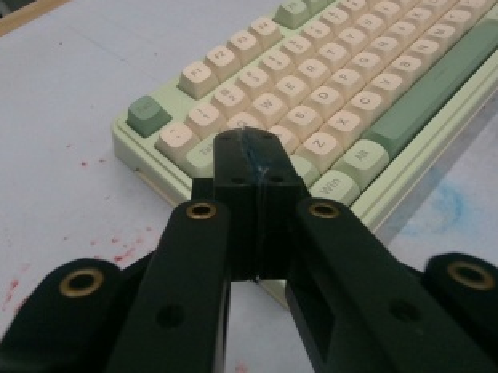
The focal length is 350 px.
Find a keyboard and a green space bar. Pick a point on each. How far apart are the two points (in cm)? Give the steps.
Keyboard: pixel (362, 72), depth ≈ 19.3 cm
Green space bar: pixel (399, 124), depth ≈ 16.7 cm
Gap in the image plane ≈ 3.4 cm
Depth gap = 19.3 − 16.7 = 2.6 cm
Distance = √(gap in the image plane² + depth gap²) = √(3.4² + 2.6²) = 4.3 cm
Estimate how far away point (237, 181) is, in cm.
9.1
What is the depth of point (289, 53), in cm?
20.6
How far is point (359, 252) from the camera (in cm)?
6.6
